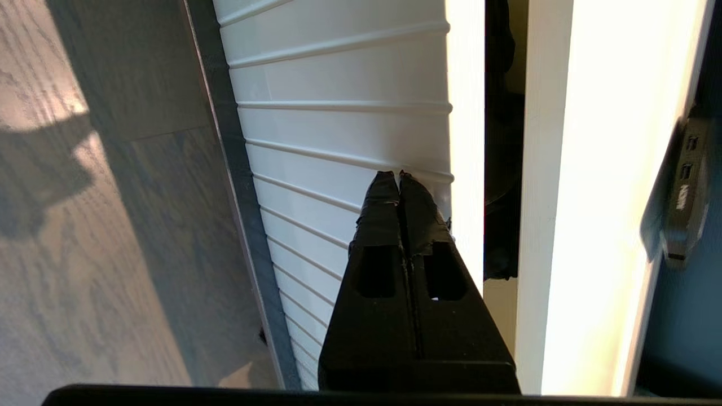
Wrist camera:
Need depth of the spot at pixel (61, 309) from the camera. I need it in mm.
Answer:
Estimated at 394 millimetres.
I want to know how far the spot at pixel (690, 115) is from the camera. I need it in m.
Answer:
Maybe 0.312 metres.
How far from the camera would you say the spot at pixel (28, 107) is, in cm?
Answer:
Roughly 34.5 centimetres.
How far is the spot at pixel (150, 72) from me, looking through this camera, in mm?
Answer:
Looks like 404 millimetres.
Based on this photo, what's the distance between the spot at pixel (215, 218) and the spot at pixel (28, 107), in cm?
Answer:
The distance is about 22.0 centimetres.
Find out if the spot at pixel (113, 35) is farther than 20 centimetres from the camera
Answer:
Yes.
